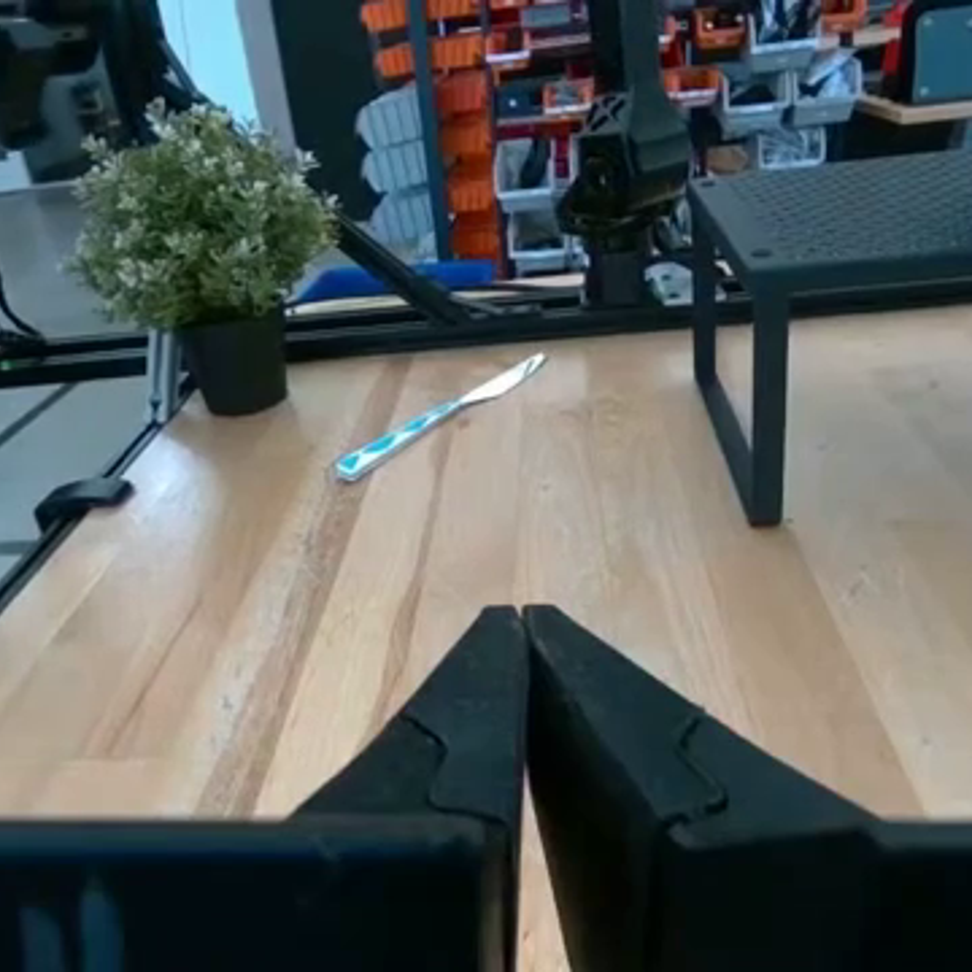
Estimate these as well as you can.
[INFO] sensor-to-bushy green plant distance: 58.2 centimeters
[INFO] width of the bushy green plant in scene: 16.6 centimeters
